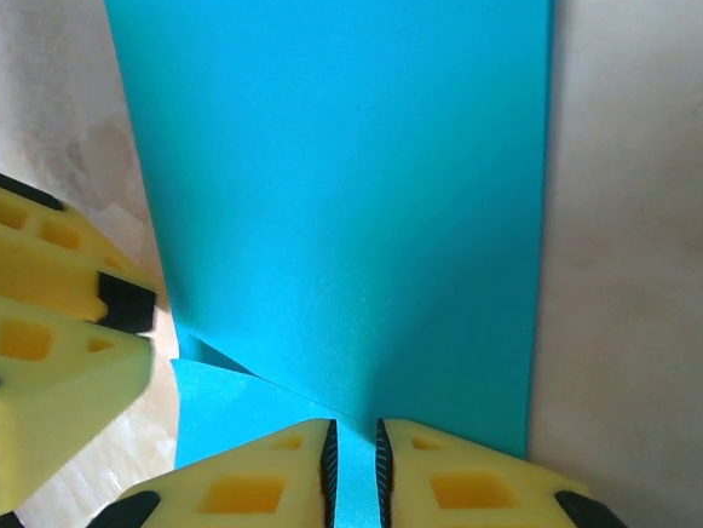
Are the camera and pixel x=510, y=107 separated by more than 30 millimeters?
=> yes
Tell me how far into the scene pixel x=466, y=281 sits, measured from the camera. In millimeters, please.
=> 75 millimeters
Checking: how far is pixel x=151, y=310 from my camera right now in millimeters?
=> 133 millimeters
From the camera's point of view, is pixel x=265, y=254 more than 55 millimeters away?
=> yes
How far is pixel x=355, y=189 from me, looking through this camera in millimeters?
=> 84 millimeters
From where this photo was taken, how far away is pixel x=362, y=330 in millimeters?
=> 91 millimeters
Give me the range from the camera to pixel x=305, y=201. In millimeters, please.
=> 93 millimeters
